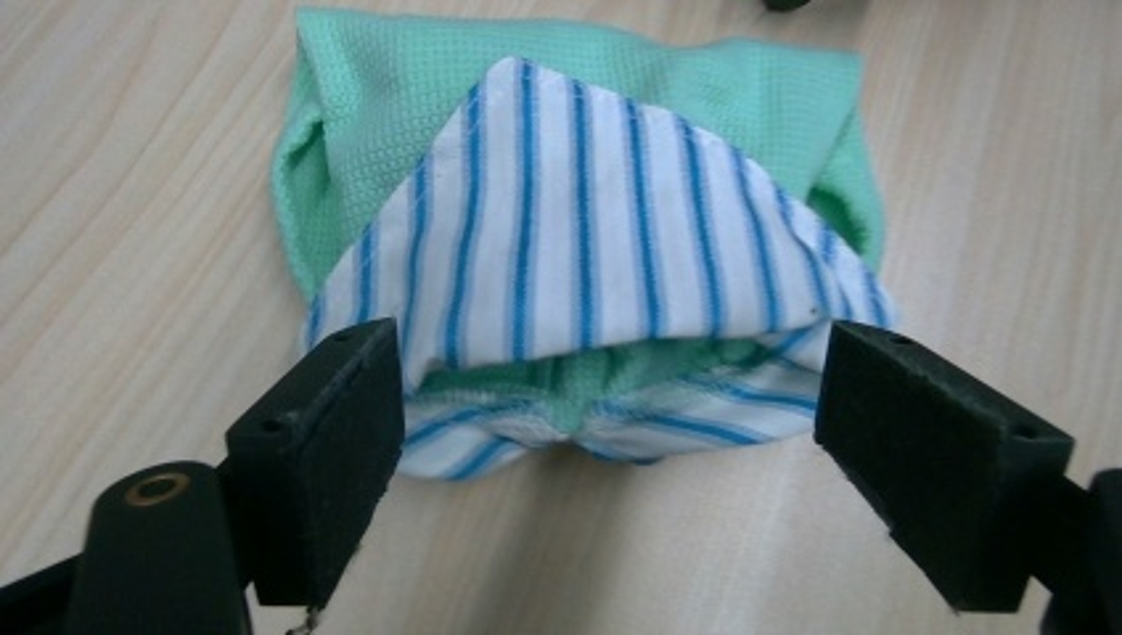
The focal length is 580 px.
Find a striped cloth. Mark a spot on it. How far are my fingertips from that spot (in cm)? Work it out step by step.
Where the fingertips would meet: pixel (610, 355), depth ≈ 11.4 cm
Striped cloth: pixel (604, 276), depth ≈ 12.4 cm
Ahead = object depth - fingertip depth = 12.4 - 11.4 = 1.0 cm
Right of the fingertips ≈ 0.0 cm
Down from the fingertips ≈ -1.6 cm
Total distance = √(ahead² + right² + down²) = √(1.0² + 0.0² + (-1.6)²) = 1.9 cm
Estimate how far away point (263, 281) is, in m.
0.164
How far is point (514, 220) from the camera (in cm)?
12.9
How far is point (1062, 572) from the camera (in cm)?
6.2
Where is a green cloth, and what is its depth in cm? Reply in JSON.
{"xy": [387, 70], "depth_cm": 15.3}
